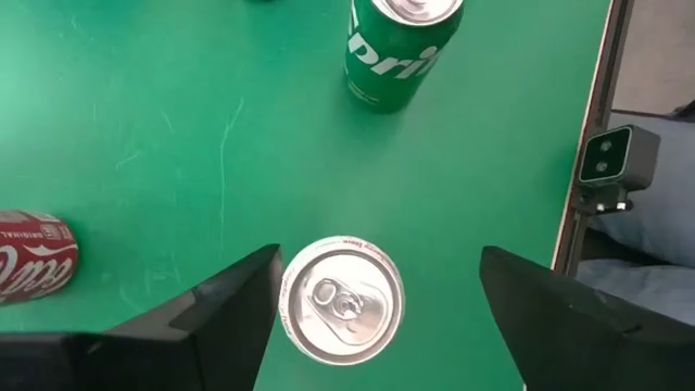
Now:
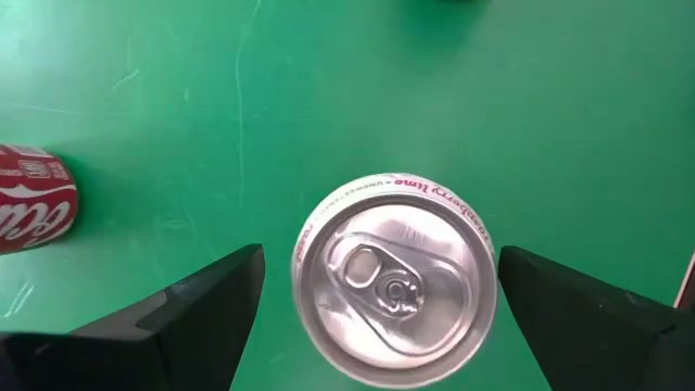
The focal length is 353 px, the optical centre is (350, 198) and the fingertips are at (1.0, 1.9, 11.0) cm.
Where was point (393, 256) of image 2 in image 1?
[342, 285]
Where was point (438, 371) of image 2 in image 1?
[369, 355]
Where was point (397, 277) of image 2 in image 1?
[345, 297]
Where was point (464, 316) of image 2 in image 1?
[383, 320]
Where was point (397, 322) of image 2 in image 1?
[346, 324]
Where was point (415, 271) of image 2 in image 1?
[355, 293]
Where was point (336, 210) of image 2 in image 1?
[308, 258]
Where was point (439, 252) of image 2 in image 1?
[369, 282]
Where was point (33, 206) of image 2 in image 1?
[47, 263]
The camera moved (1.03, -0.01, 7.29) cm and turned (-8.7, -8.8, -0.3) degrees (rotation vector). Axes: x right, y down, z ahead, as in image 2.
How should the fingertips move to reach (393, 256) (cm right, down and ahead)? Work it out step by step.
Same point in image 1: (342, 285)
Lens distortion: small
With the camera's turn undone = (342, 285) rotated by (8.7, 8.8, 0.3) degrees = (396, 230)
Disparity in y = 230 - 256 = -26 px
Pixels from centre = 230 - 198 = 32 px
Depth = (focal length × move down - pixels from centre × move ahead) / disparity = (353 × (-0.01) - 32 × 7.29) / (-26) = (-3.53 - 233.28) / (-26) = -236.81 / (-26) = 9.1 cm
Right of the camera = (x - centre x) × depth / focal length = (393 - 350) × 9.1 / 353 = 1.1 cm
Down from the camera = (y - centre y) × depth / focal length = (256 - 198) × 9.1 / 353 = 1.5 cm
Offset = (right, down, depth) - fingertips = (1.1, 1.5, 9.1) - (1.0, 1.9, 11.0) = (0.1, -0.4, -1.9) cm
Between the fingers? maybe
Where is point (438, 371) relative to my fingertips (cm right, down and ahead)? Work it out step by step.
Same point in image 1: (369, 355)
Lens distortion: small
With the camera's turn undone = (369, 355) rotated by (8.7, 8.8, 0.3) degrees = (421, 297)
Disparity in y = 297 - 371 = -74 px
Pixels from centre = 297 - 198 = 99 px
Depth = (focal length × move down - pixels from centre × move ahead) / disparity = (353 × (-0.01) - 99 × 7.29) / (-74) = (-3.53 - 721.71) / (-74) = -725.24 / (-74) = 9.8 cm
Right of the camera = (x - centre x) × depth / focal length = (438 - 350) × 9.8 / 353 = 2.4 cm
Down from the camera = (y - centre y) × depth / focal length = (371 - 198) × 9.8 / 353 = 4.8 cm
Offset = (right, down, depth) - fingertips = (2.4, 4.8, 9.8) - (1.0, 1.9, 11.0) = (1.4, 2.9, -1.2) cm
Between the fingers? no
